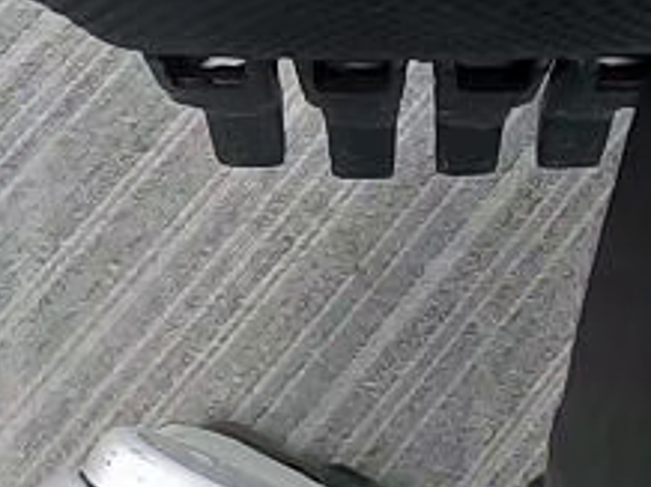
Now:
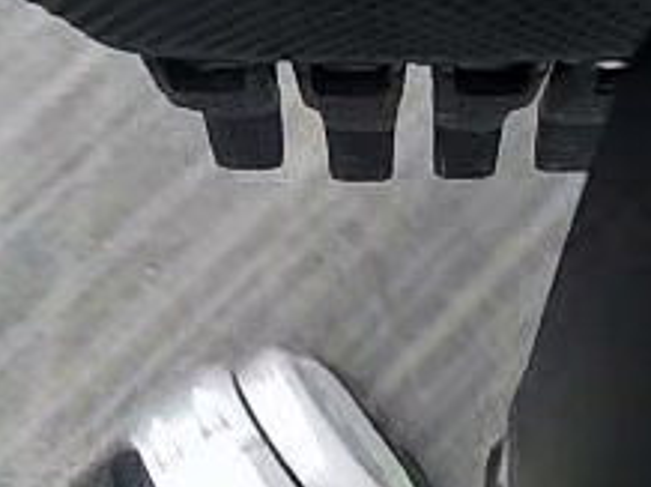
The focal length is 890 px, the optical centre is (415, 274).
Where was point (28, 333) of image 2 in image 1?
out of view
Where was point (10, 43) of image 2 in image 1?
out of view
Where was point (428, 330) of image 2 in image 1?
[406, 302]
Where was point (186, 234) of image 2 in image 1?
[146, 225]
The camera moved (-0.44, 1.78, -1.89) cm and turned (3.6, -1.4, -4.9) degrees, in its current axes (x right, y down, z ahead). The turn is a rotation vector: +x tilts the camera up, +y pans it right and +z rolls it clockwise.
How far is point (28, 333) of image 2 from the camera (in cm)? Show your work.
Same point in image 1: out of view, so can't triangulate
Estimated depth ≈ 59.3 cm
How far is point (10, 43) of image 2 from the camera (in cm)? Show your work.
Same point in image 1: out of view, so can't triangulate
Estimated depth ≈ 60.7 cm
